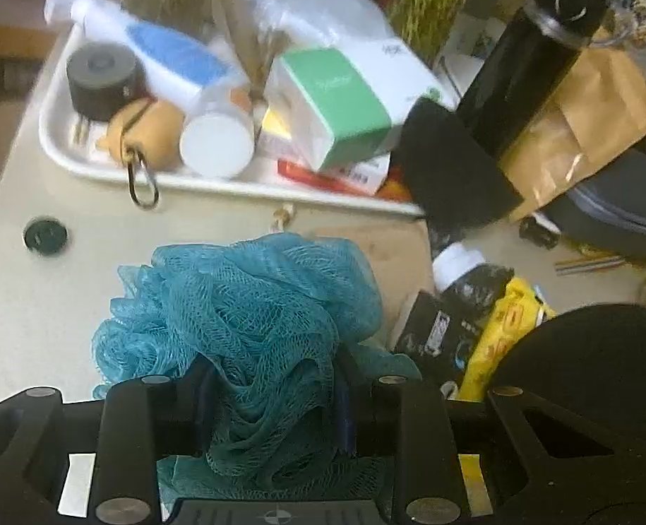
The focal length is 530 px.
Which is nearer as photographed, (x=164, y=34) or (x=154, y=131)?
(x=154, y=131)

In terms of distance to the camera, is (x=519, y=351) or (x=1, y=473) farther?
(x=519, y=351)

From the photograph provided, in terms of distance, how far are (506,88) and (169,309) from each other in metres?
0.363

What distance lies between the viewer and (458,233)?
1.340ft

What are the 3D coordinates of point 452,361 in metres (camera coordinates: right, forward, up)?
(0.089, 0.348, -0.068)

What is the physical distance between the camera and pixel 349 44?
420mm

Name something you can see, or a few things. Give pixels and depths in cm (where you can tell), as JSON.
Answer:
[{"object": "teal mesh bath pouf", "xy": [253, 316]}, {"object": "white tray", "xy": [84, 160], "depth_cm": 35.8}]

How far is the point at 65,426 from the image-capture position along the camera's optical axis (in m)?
0.087

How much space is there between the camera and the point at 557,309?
461 millimetres

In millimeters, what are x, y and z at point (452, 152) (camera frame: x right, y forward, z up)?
(101, 389, 83)

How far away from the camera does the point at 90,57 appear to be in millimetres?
370

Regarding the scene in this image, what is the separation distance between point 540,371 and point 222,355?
212 mm

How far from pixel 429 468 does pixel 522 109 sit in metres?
0.402

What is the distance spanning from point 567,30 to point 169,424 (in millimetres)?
388

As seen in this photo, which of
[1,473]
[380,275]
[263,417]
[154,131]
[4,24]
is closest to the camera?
[1,473]

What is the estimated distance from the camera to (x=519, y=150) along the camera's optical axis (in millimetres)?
499

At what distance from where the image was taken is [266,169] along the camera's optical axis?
42.2cm

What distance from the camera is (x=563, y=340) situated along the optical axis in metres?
0.280
